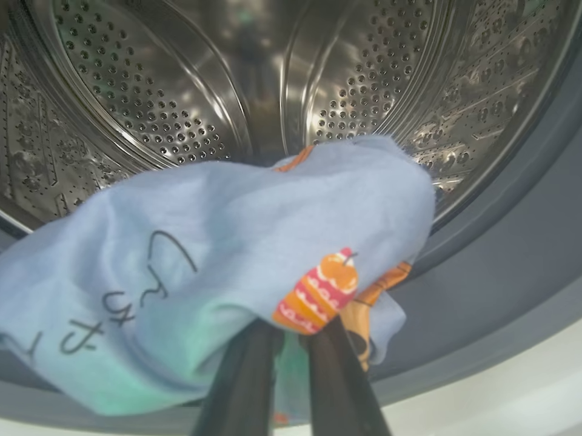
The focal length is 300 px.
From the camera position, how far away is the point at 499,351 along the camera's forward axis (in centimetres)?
11.1

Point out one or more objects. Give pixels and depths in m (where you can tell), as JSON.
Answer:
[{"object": "perforated steel drum", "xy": [183, 79]}, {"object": "grey-blue rubber gasket", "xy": [547, 242], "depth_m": 0.107}, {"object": "clothes", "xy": [202, 242]}]

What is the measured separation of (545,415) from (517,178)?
0.127 metres

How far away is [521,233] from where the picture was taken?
119mm

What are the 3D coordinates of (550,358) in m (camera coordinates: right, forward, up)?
(0.116, 0.126, -0.063)

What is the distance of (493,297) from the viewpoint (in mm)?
120

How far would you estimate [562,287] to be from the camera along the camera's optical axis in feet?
0.324

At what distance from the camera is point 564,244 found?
0.102 metres

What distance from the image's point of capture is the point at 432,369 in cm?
12.4

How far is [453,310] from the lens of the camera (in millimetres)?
132

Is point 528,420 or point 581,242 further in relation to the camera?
point 528,420

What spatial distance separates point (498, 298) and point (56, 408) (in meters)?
0.192

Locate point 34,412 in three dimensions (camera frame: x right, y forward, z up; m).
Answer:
(-0.105, 0.119, -0.080)

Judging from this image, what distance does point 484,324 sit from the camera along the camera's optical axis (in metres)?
0.118

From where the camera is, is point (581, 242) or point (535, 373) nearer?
point (581, 242)

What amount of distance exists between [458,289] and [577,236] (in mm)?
51
